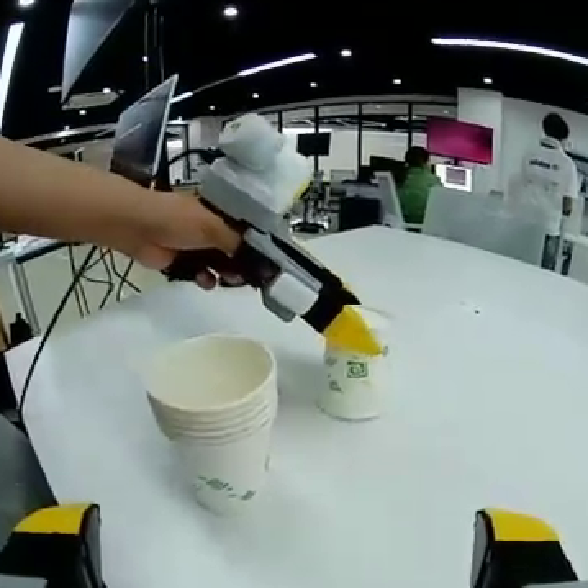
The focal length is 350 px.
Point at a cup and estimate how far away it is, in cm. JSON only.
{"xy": [208, 384], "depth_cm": 21.1}
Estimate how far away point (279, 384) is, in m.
0.36
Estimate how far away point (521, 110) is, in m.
3.15
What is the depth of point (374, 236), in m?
1.04
